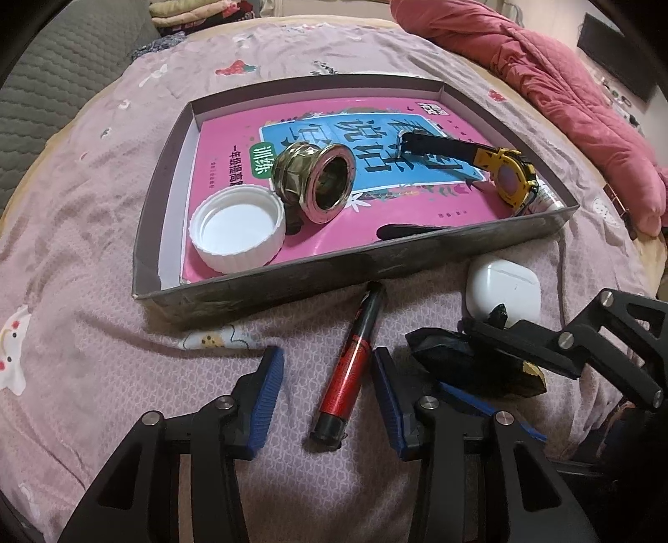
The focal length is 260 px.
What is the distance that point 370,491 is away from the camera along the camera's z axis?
0.290 ft

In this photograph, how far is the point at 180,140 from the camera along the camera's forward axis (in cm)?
16.4

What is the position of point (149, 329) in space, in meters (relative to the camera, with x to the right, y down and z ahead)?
(-0.092, 0.022, 0.107)

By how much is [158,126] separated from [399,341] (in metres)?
0.324

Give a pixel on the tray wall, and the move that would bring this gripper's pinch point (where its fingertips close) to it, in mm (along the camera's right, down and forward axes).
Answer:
(334,267), offset (2, -43, -25)

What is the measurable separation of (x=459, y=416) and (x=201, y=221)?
14.6 centimetres

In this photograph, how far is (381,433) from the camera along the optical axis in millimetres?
101

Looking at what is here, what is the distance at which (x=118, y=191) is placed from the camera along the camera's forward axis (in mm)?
159

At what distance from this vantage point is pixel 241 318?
0.371 ft

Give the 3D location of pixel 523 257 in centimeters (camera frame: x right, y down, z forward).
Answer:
(14.1, -2.1, 14.9)

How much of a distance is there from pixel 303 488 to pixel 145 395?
8.7 cm

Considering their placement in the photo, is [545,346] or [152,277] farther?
[152,277]

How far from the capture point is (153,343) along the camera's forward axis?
0.355ft

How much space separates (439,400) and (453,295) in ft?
0.259

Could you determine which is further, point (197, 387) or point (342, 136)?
point (342, 136)

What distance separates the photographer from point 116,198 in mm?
155

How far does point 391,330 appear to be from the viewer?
0.418 ft

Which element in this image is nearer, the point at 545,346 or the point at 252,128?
the point at 545,346

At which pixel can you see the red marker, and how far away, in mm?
[352,363], 105 mm
